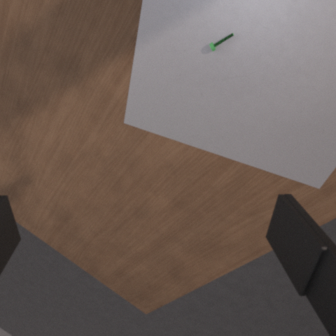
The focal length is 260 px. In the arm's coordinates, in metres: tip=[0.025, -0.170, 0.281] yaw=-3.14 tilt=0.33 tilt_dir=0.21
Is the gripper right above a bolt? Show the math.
Bolt: pixel (220, 42)
Spot straight below the gripper: (213, 73)
Error right in the image ~ 0.002 m
Error up in the image ~ 0.036 m
Image right, in the arm's axes = (cos(yaw), sin(yaw)) = (cos(-3.14), sin(-3.14)) = (-1.000, -0.002)
Image up, in the arm's axes = (-sin(yaw), cos(yaw)) = (0.002, -1.000)
Move = error right * image right + error up * image up = 0.002 * (-1.000, -0.002) + 0.036 * (0.002, -1.000) = (-0.002, -0.036) m
Goal = tip + move = (0.025, -0.170) + (-0.002, -0.036) = (0.023, -0.206) m
Distance to move = sqrt((-0.002)**2 + (-0.036)**2) = 0.036 m
Lined up (within 0.02 m)? 0.036 >= 0.02, so no
